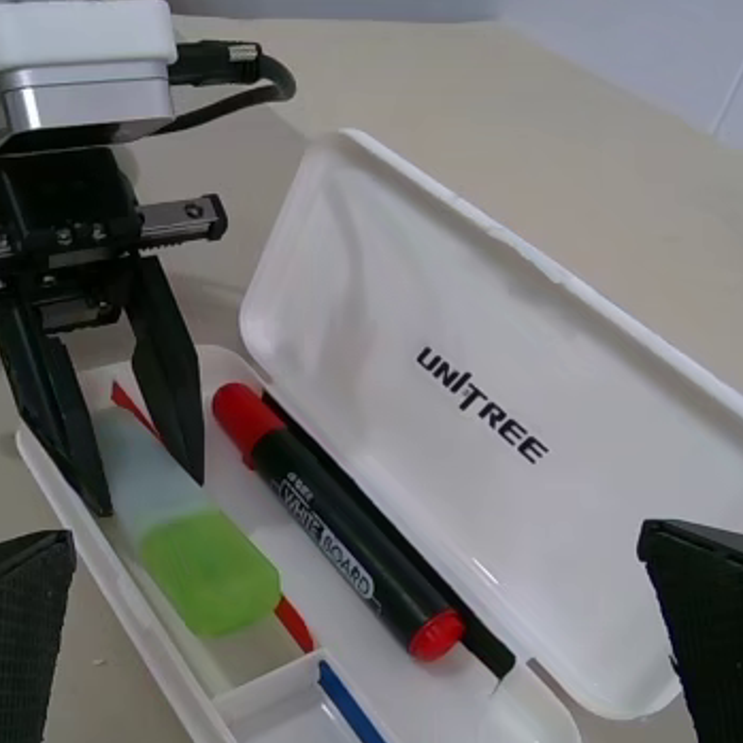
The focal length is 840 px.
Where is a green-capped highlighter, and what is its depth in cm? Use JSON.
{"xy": [216, 580], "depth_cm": 24.2}
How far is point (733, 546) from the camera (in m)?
0.09
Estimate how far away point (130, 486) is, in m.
0.27
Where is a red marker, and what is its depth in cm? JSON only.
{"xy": [424, 622], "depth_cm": 24.6}
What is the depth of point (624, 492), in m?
0.23
